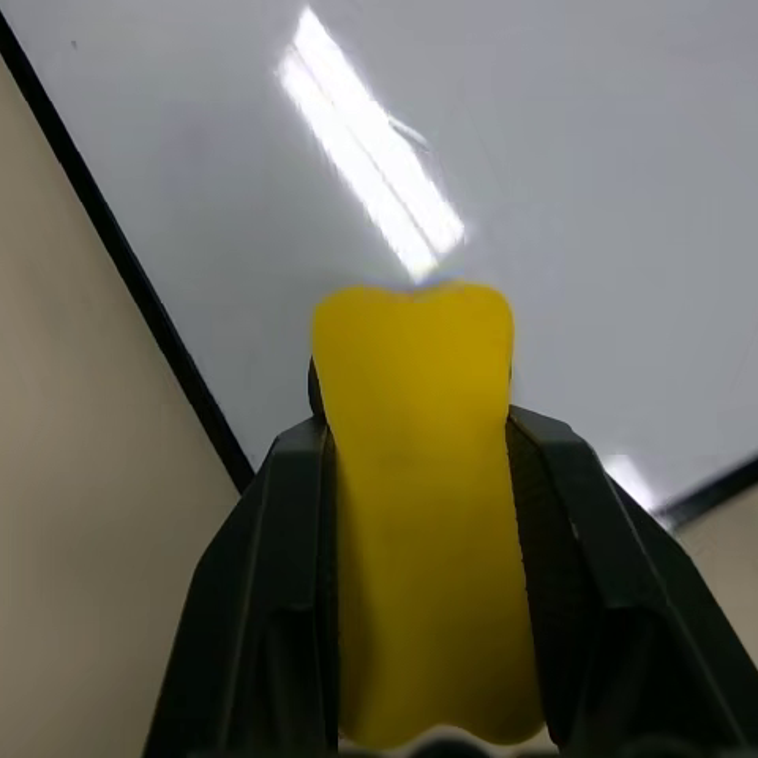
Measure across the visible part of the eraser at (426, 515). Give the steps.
Physical span ~ 6.0 cm
Endpoints: (410, 294), (442, 724)
Span in the image = sqrt((442 - 410)**2 + (724 - 294)**2) = 431 px
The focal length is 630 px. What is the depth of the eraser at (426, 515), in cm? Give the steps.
Distance = focal length * physical span / span in the image = 630 * 6.0 / 431 = 8.8 cm
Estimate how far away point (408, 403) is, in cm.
9.1
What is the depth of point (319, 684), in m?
0.064
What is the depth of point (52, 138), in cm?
13.3
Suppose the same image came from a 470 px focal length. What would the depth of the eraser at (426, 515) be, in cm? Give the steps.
Distance = focal length * physical span / span in the image = 470 * 6.0 / 431 = 6.5 cm
